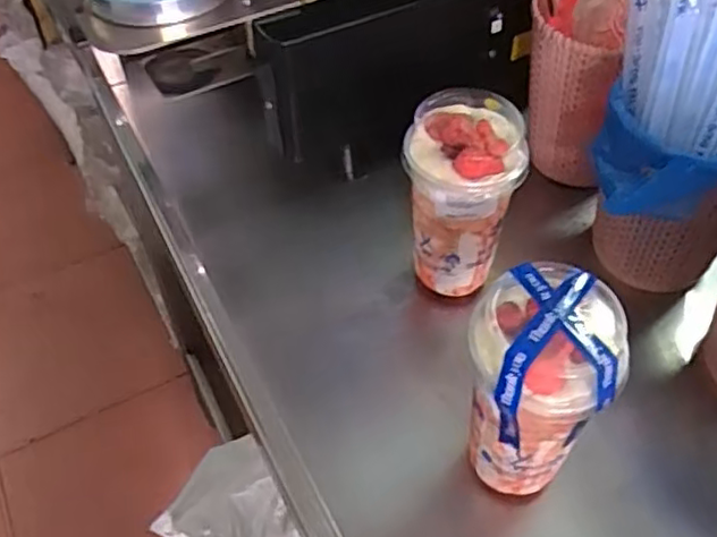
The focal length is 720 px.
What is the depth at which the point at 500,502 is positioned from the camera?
532 mm

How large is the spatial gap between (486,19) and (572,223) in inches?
8.43

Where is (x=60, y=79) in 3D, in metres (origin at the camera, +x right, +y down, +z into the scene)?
(-0.482, -0.309, 1.199)

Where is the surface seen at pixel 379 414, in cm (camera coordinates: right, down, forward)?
(1.8, 11.8, 60.1)

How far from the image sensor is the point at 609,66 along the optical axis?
586mm

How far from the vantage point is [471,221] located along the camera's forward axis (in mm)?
541

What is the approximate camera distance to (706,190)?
507 mm

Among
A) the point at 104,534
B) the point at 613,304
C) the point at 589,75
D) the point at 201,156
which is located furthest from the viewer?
the point at 104,534

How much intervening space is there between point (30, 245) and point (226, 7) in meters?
1.30

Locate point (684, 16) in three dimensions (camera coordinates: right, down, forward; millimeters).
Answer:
(212, -164, 445)

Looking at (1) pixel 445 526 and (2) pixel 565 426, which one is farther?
(1) pixel 445 526

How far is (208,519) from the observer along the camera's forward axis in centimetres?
81.0

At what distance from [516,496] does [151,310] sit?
1.12m

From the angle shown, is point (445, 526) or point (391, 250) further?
point (391, 250)

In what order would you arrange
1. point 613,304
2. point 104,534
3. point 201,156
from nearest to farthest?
point 613,304, point 201,156, point 104,534

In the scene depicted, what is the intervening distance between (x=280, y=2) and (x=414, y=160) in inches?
7.77

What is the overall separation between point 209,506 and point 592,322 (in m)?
0.56

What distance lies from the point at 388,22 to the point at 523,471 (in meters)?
0.39

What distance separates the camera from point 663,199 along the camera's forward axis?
20.27 inches

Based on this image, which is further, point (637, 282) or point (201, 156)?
point (201, 156)

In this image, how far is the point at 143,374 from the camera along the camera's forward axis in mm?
1513

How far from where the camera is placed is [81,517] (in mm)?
1494

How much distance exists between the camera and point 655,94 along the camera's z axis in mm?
497
